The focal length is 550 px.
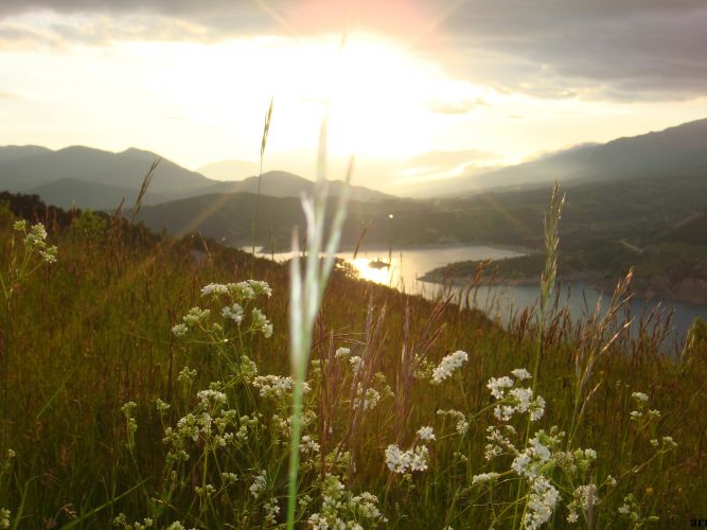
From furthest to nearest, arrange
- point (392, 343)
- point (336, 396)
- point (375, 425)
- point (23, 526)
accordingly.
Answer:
point (392, 343) > point (375, 425) > point (23, 526) > point (336, 396)

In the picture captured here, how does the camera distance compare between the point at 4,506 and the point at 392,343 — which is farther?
the point at 392,343

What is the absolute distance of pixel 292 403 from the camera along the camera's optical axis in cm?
225

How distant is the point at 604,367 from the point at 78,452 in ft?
15.9

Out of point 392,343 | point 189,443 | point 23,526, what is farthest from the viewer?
point 392,343

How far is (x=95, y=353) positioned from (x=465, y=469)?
2.32m

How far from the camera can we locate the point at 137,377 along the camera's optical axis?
9.43 feet

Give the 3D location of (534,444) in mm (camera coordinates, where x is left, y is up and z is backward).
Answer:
(-611, -606, -1851)

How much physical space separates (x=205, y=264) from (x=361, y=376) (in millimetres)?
5081

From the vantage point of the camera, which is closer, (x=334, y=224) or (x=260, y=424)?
(x=334, y=224)

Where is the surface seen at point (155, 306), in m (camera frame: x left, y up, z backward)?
(1.63, -0.35, -4.50)

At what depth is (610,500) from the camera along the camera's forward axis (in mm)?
2690

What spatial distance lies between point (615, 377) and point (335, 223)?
13.9ft

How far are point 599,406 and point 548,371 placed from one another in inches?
22.5

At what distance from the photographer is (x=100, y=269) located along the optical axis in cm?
599

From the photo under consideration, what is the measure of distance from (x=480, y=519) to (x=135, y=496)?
5.08 ft

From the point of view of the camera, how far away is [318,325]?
2.24 meters

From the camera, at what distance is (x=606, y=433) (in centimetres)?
349

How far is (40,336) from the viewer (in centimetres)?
370

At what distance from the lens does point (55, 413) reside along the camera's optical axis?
2.77 metres

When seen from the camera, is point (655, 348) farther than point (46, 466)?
Yes

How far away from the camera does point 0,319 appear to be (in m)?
3.92

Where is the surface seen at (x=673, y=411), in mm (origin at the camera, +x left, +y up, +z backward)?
(-2395, -1099, -4118)
